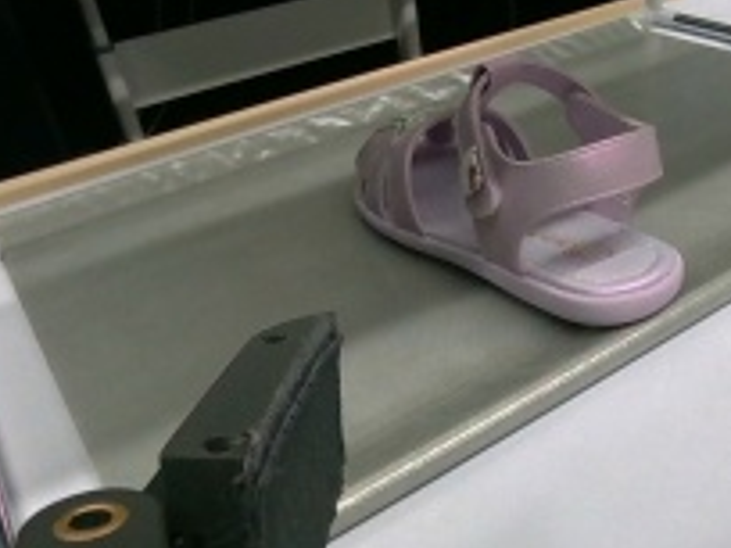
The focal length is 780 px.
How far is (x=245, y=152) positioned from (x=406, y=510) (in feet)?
0.877

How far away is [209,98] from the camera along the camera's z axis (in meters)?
1.978

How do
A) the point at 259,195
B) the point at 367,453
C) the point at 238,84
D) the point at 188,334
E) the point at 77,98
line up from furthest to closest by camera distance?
the point at 238,84, the point at 77,98, the point at 259,195, the point at 188,334, the point at 367,453

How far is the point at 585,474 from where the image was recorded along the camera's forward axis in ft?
0.690

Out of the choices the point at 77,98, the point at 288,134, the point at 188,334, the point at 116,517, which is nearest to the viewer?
the point at 116,517

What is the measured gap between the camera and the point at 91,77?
1821 millimetres

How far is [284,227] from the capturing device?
35.9 centimetres

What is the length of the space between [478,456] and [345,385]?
5.6 cm

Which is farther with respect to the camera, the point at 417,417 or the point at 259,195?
the point at 259,195

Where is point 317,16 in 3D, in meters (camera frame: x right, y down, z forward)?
(-0.110, -0.634, 1.985)

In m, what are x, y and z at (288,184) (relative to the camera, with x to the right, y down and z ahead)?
(-0.036, -0.044, 0.396)

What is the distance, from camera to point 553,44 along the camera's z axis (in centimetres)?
51.8

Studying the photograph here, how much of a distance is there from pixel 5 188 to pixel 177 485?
17.45 inches

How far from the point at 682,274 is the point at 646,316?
2.2 cm

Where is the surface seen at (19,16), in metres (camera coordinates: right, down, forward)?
(-0.611, -0.461, 1.520)

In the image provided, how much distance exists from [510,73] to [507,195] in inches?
2.25

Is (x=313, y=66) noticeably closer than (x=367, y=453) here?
No

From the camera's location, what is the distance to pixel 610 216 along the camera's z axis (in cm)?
28.5

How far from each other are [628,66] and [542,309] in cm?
26.0

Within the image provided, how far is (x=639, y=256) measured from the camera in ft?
0.854

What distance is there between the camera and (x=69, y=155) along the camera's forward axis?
5.395 ft

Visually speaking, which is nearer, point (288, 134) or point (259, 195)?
point (259, 195)

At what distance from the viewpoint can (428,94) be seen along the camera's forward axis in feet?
1.551
